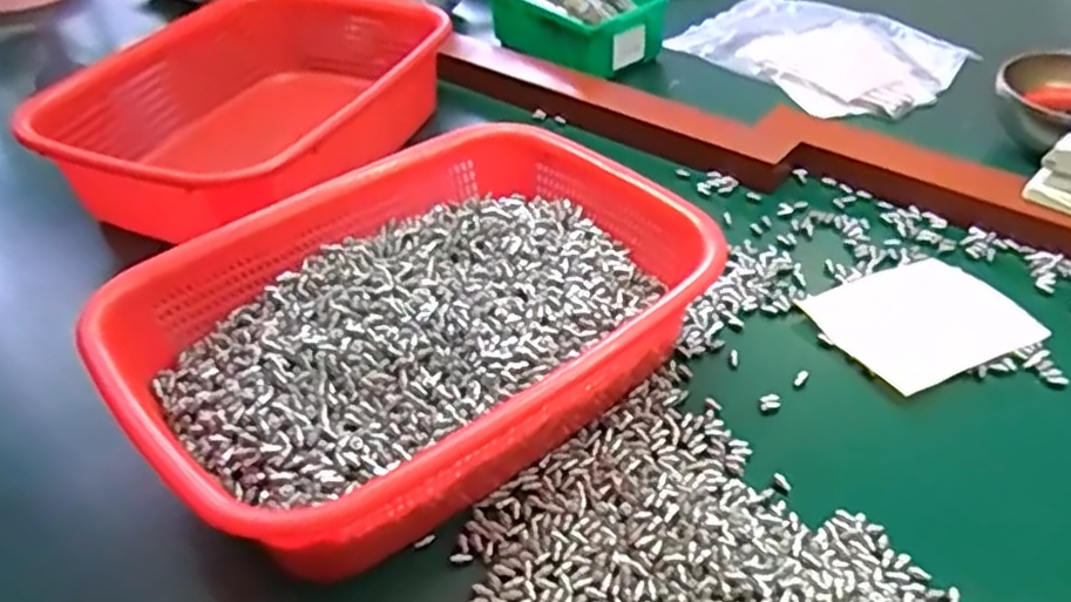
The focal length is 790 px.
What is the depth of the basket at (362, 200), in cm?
42.3
